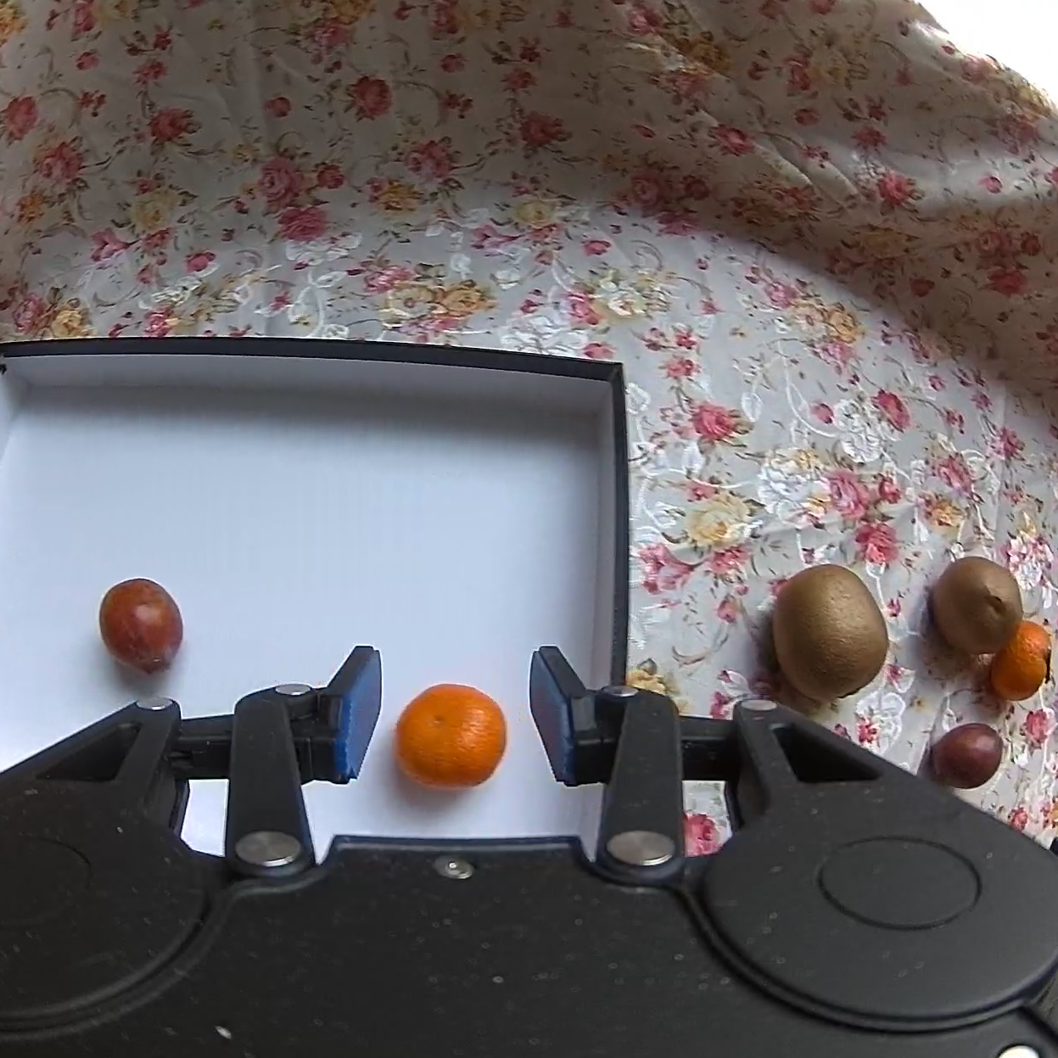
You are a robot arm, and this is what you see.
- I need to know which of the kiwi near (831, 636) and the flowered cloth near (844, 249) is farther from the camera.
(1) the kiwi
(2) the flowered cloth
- 2
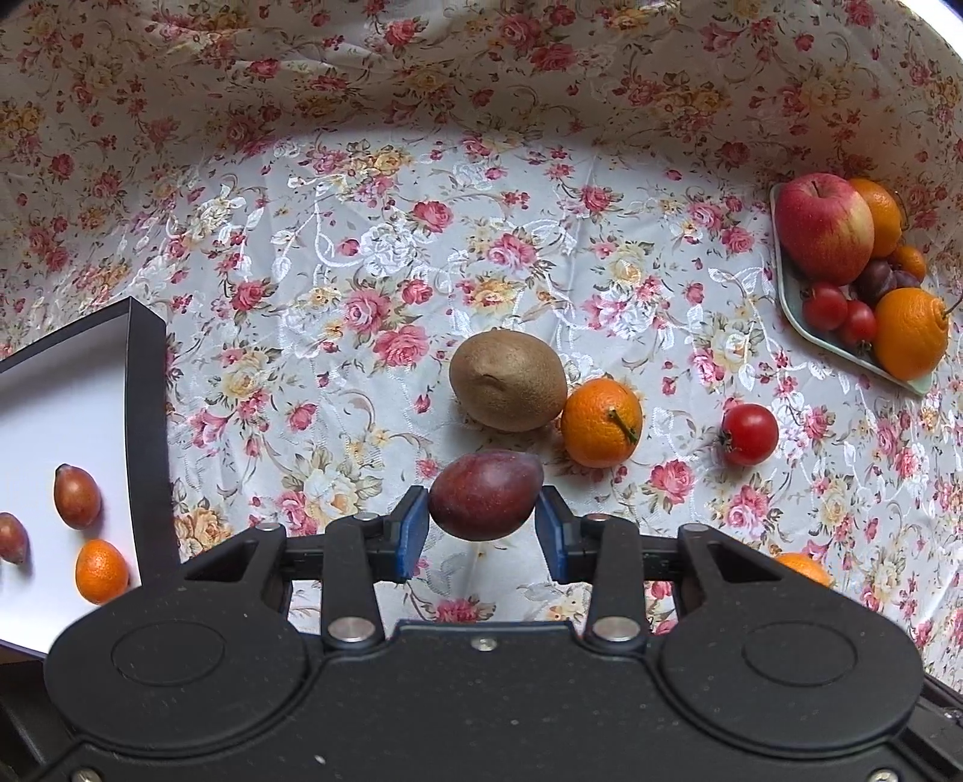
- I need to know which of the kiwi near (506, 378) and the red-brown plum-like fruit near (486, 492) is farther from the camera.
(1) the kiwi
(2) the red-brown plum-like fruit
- 1
